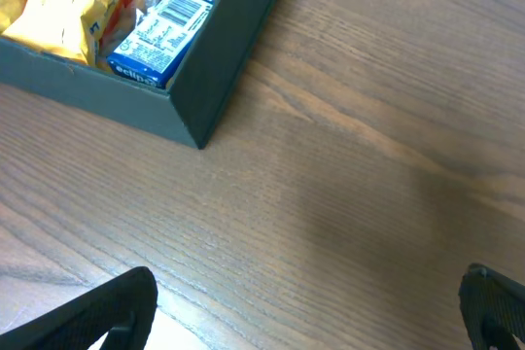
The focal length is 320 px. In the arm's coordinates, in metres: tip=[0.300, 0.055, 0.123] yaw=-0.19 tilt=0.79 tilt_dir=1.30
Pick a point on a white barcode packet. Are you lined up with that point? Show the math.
White barcode packet: pixel (145, 59)
Going straight down, the gripper lands at: (288, 290)
Error right in the picture ≈ -0.095 m
Error up in the picture ≈ 0.132 m
Picture right, in the arm's axes = (cos(yaw), sin(yaw)) = (cos(-0.19), sin(-0.19)) = (0.982, -0.189)
Picture up, in the arm's axes = (-sin(yaw), cos(yaw)) = (0.189, 0.982)
Move = error right × picture right + error up × picture up = -0.095 × (0.982, -0.189) + 0.132 × (0.189, 0.982) = (-0.068, 0.148) m
New position = tip + move = (0.300, 0.055) + (-0.068, 0.148) = (0.232, 0.203) m
Distance to move = √((-0.068)² + 0.148²) = 0.163 m
Lined up (within 0.02 m)? 0.163 ≥ 0.02, so no
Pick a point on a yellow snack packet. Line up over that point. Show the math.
Yellow snack packet: pixel (58, 27)
Going straight down, the gripper lands at: (288, 290)
Error right in the picture ≈ -0.145 m
Error up in the picture ≈ 0.145 m
Picture right, in the arm's axes = (cos(yaw), sin(yaw)) = (cos(-0.19), sin(-0.19)) = (0.982, -0.189)
Picture up, in the arm's axes = (-sin(yaw), cos(yaw)) = (0.189, 0.982)
Move = error right × picture right + error up × picture up = -0.145 × (0.982, -0.189) + 0.145 × (0.189, 0.982) = (-0.115, 0.170) m
New position = tip + move = (0.300, 0.055) + (-0.115, 0.170) = (0.185, 0.225) m
Distance to move = √((-0.115)² + 0.170²) = 0.205 m
Lined up before moving (within 0.02 m)? 0.205 ≥ 0.02, so no
